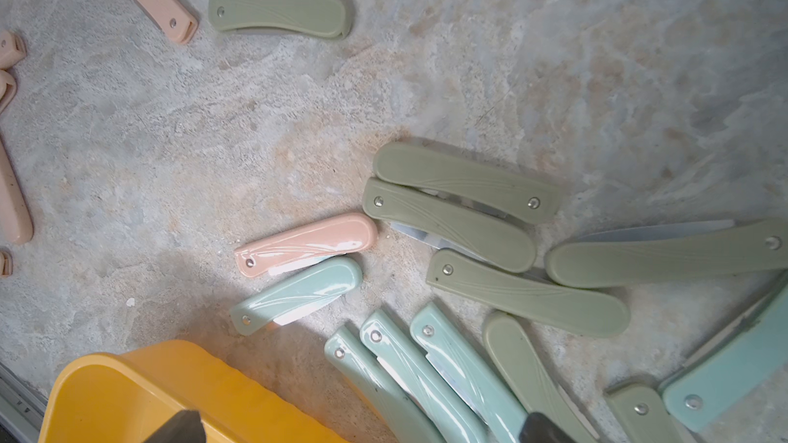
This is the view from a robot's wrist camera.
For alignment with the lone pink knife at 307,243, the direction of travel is left.
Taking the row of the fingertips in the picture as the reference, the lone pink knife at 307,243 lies above it.
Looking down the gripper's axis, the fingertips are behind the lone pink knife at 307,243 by 124 mm.
